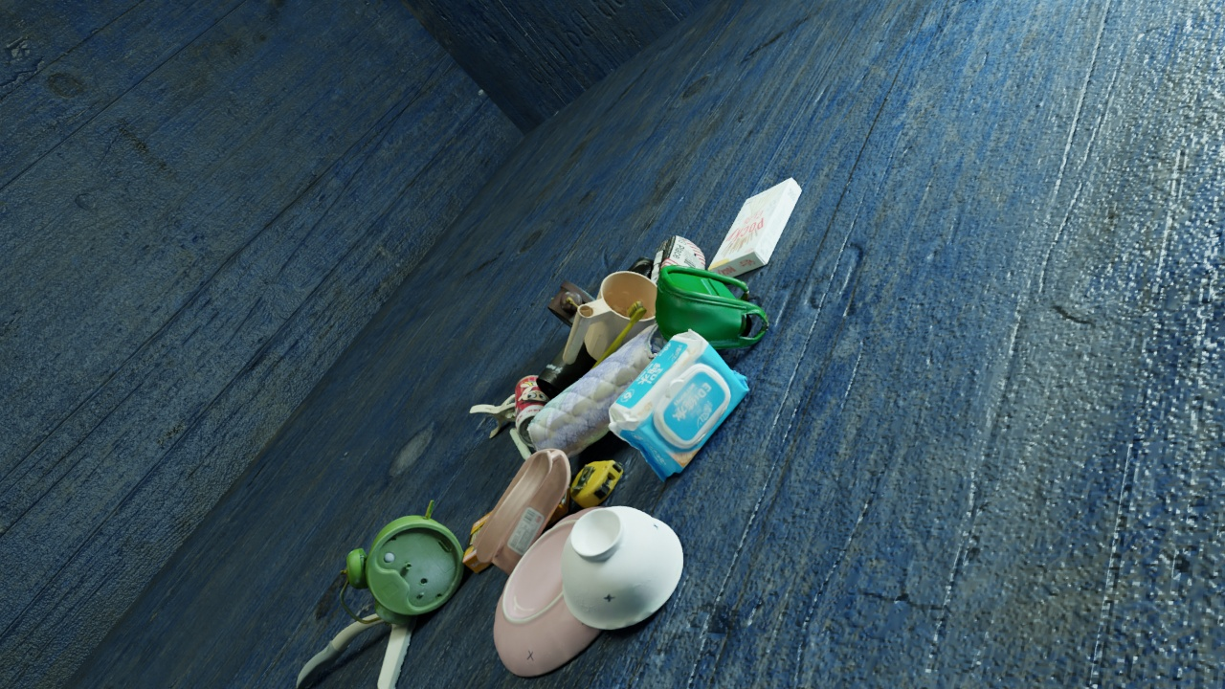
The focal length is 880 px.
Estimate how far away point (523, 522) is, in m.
1.049
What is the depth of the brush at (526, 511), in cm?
97.2
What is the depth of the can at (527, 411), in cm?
124.2
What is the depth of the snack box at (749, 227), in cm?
117.7
